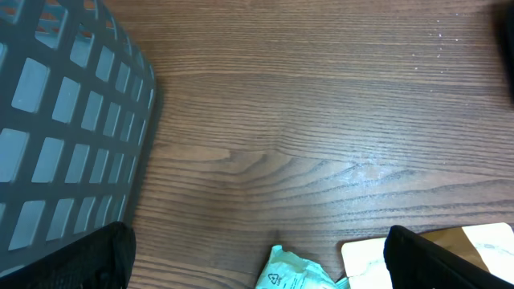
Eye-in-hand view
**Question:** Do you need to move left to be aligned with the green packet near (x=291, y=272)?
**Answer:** no

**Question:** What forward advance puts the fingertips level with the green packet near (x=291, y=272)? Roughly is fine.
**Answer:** Approx. 0.09 m.

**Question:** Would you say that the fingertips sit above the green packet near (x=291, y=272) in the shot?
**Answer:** Yes.

